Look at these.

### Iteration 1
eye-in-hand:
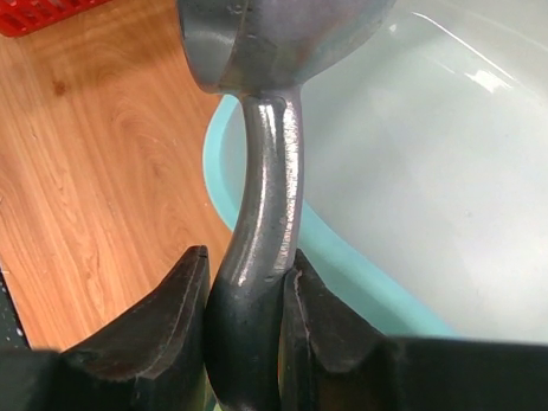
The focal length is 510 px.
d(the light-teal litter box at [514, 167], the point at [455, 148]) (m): 0.06
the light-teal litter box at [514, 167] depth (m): 0.51
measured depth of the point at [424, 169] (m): 0.50

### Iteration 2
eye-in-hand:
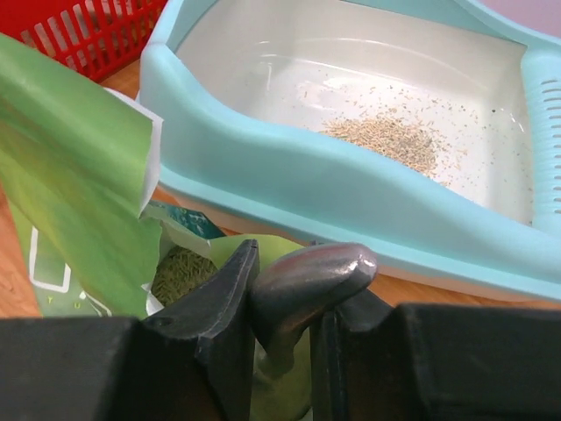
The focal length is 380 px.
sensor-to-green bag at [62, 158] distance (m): 0.11
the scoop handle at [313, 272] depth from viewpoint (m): 0.08
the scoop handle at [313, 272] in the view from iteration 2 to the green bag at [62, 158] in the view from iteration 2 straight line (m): 0.08
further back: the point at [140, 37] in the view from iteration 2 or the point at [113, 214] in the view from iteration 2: point at [140, 37] in the view from iteration 2

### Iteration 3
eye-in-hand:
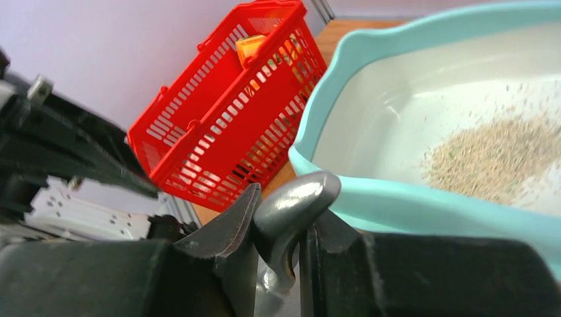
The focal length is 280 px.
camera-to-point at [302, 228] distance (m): 0.09
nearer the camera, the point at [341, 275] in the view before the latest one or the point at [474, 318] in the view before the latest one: point at [474, 318] in the view before the latest one

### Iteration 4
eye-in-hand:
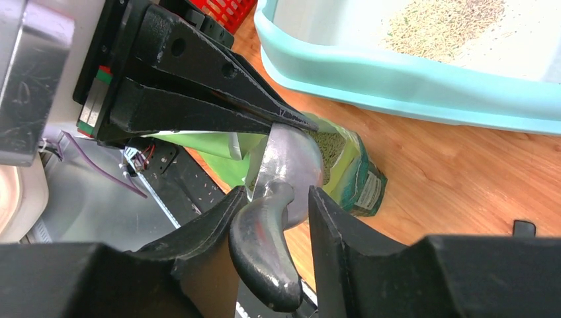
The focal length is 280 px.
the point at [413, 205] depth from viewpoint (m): 0.41

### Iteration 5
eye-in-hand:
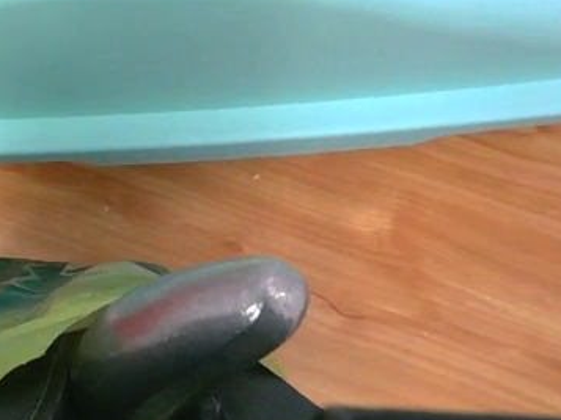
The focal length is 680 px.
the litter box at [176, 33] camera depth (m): 0.19
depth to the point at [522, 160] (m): 0.35
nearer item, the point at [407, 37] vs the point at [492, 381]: point at [407, 37]

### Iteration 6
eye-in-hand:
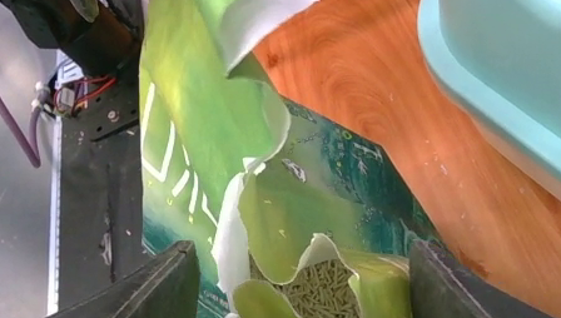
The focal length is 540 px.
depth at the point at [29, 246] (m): 0.50
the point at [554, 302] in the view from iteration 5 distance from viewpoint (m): 0.35
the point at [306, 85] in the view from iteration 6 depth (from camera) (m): 0.47
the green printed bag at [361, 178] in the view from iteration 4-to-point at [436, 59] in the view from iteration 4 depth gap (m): 0.09
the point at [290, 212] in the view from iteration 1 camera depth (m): 0.11
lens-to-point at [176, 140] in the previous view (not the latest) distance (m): 0.23
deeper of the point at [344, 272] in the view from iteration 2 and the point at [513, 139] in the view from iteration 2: point at [513, 139] in the view from iteration 2
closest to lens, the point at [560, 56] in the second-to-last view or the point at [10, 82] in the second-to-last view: point at [10, 82] in the second-to-last view
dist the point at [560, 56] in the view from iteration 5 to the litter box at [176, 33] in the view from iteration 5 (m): 0.13
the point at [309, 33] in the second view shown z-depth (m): 0.50
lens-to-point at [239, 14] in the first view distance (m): 0.09
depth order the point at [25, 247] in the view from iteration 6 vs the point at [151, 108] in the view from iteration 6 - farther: point at [25, 247] in the view from iteration 6
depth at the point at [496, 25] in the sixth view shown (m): 0.24
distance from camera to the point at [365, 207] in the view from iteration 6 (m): 0.24
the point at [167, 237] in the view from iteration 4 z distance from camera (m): 0.08
